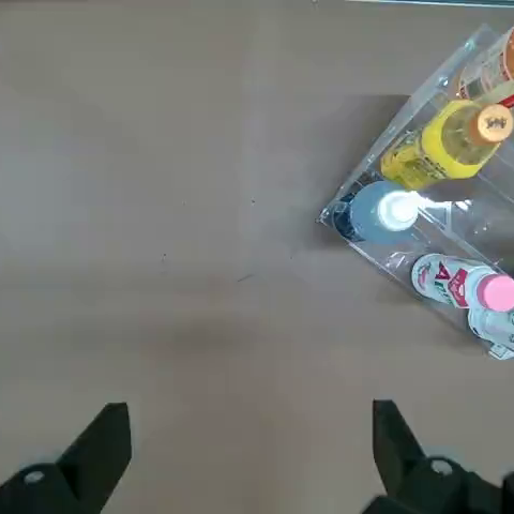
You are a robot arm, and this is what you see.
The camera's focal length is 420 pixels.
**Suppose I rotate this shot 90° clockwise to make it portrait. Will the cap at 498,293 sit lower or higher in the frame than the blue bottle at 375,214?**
Lower.

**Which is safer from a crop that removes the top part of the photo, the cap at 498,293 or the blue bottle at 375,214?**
The cap.

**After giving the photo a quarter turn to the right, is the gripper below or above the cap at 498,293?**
Above.

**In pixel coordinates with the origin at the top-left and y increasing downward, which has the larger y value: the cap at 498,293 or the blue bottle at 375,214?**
The cap.

